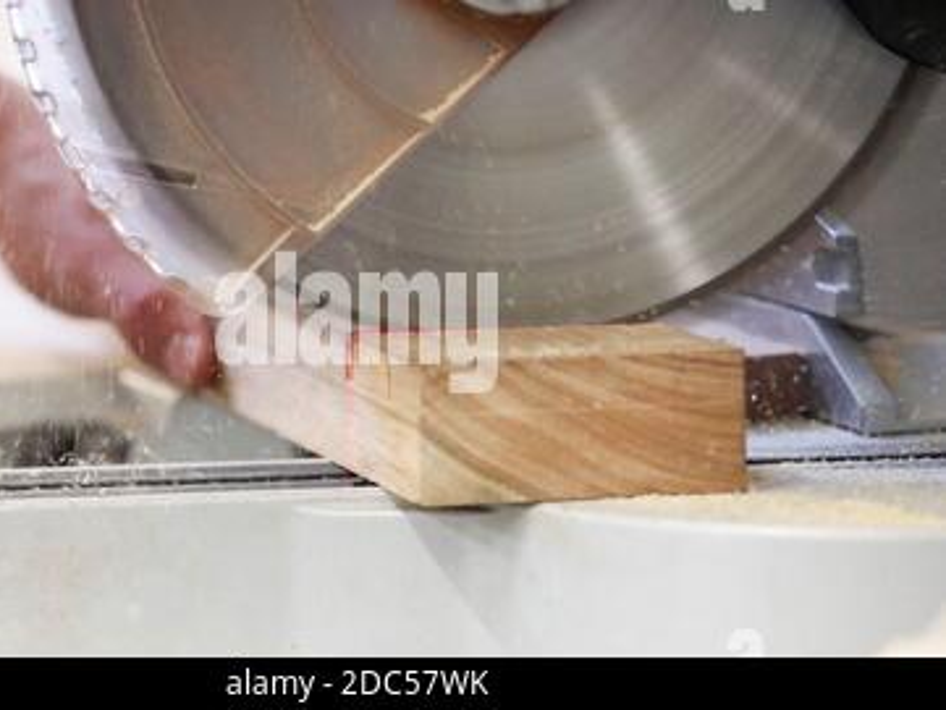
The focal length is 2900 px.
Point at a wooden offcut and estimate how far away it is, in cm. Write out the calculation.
Pixel: (522, 415)
Opposite edges: (234, 410), (742, 420)
Size in the image = √((742 − 234)² + (420 − 410)²) = 508 px
Real size ≈ 14.0 cm
Depth = focal length × real size ÷ size in the image = 2900 × 14.0 ÷ 508 = 79.9 cm
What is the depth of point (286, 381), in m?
0.87
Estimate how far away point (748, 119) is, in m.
1.00
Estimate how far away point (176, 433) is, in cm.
91.4
